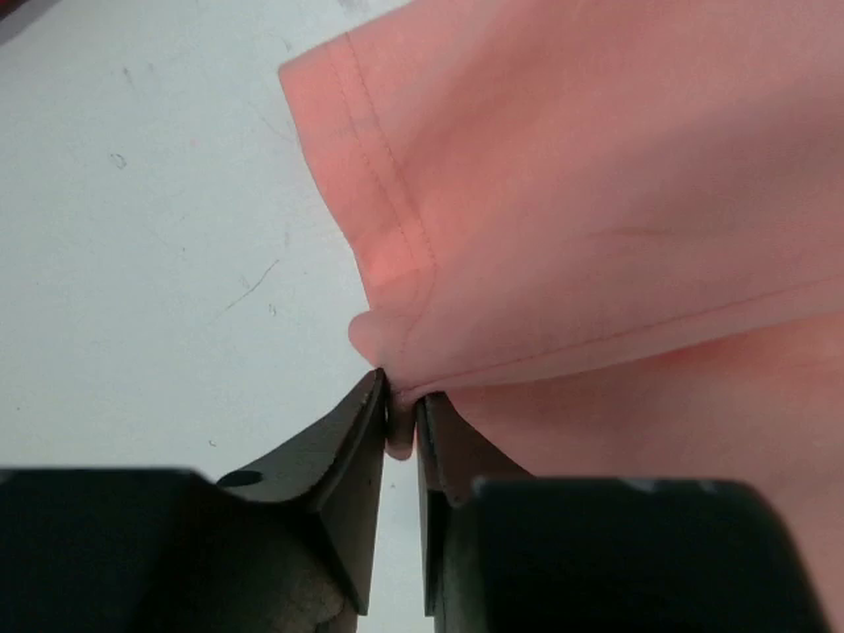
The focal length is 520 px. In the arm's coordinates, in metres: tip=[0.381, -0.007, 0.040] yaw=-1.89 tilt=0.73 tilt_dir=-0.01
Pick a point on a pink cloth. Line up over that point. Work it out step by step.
Pink cloth: at (584, 194)
Spot straight below the gripper: (399, 381)
Offset right in the image ≈ 0.048 m
Offset up in the image ≈ 0.053 m
Image right, in the arm's axes = (cos(yaw), sin(yaw)) = (cos(-1.89), sin(-1.89)) = (-0.314, -0.949)
Image up, in the arm's axes = (-sin(yaw), cos(yaw)) = (0.949, -0.314)
Move = offset right × image right + offset up × image up = 0.048 × (-0.314, -0.949) + 0.053 × (0.949, -0.314) = (0.035, -0.062) m
New position = tip + move = (0.381, -0.007) + (0.035, -0.062) = (0.416, -0.069) m
Length of the move = √(0.035² + (-0.062)²) = 0.071 m
Lined up before moving (within 0.02 m)? 0.071 ≥ 0.02, so no
